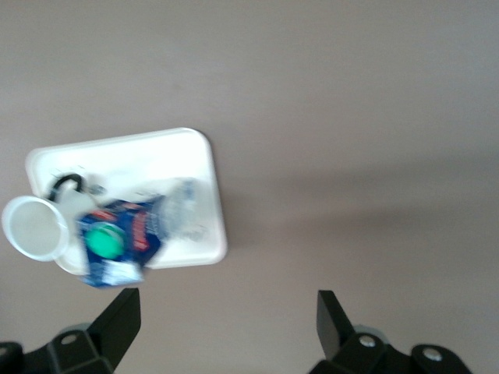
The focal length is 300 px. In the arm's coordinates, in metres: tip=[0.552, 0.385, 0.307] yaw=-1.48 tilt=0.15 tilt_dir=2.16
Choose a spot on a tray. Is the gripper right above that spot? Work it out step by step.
Tray: pixel (115, 165)
Where the gripper would land: (268, 188)
Offset right in the picture ≈ -0.248 m
Offset up in the picture ≈ 0.039 m
Picture right, in the arm's axes = (cos(yaw), sin(yaw)) = (cos(-1.48), sin(-1.48)) = (0.091, -0.996)
Picture up, in the arm's axes = (-sin(yaw), cos(yaw)) = (0.996, 0.091)
Move = offset right × picture right + offset up × picture up = -0.248 × (0.091, -0.996) + 0.039 × (0.996, 0.091) = (0.016, 0.251) m
New position = tip + move = (0.552, 0.385) + (0.016, 0.251) = (0.568, 0.636) m
Distance to move = √(0.016² + 0.251²) = 0.252 m
Lined up (within 0.02 m)? 0.252 ≥ 0.02, so no
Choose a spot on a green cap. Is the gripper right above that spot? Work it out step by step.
Green cap: pixel (104, 239)
Where the gripper would land: (268, 188)
Offset right in the picture ≈ -0.145 m
Offset up in the picture ≈ -0.011 m
Picture right, in the arm's axes = (cos(yaw), sin(yaw)) = (cos(-1.48), sin(-1.48)) = (0.091, -0.996)
Picture up, in the arm's axes = (-sin(yaw), cos(yaw)) = (0.996, 0.091)
Move = offset right × picture right + offset up × picture up = -0.145 × (0.091, -0.996) + (-0.011) × (0.996, 0.091) = (-0.024, 0.143) m
New position = tip + move = (0.552, 0.385) + (-0.024, 0.143) = (0.528, 0.528) m
Distance to move = √((-0.024)² + 0.143²) = 0.145 m
Lined up (within 0.02 m)? 0.145 ≥ 0.02, so no
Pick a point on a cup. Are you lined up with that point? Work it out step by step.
Cup: pixel (39, 225)
Where the gripper would land: (268, 188)
Offset right in the picture ≈ -0.351 m
Offset up in the picture ≈ -0.047 m
Picture right, in the arm's axes = (cos(yaw), sin(yaw)) = (cos(-1.48), sin(-1.48)) = (0.091, -0.996)
Picture up, in the arm's axes = (-sin(yaw), cos(yaw)) = (0.996, 0.091)
Move = offset right × picture right + offset up × picture up = -0.351 × (0.091, -0.996) + (-0.047) × (0.996, 0.091) = (-0.079, 0.345) m
New position = tip + move = (0.552, 0.385) + (-0.079, 0.345) = (0.473, 0.730) m
Distance to move = √((-0.079)² + 0.345²) = 0.354 m
Lined up (within 0.02 m)? 0.354 ≥ 0.02, so no
